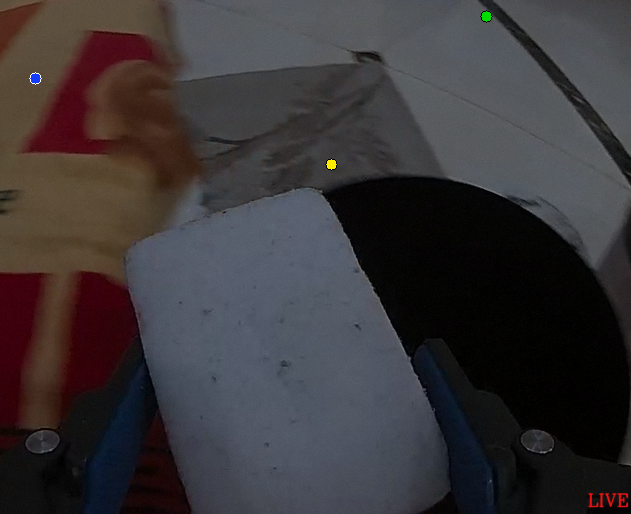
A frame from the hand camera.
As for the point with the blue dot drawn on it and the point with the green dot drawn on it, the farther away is the point with the green dot drawn on it.
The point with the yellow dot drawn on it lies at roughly 947 mm from the camera.
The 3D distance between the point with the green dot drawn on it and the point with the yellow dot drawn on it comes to 1024 mm.
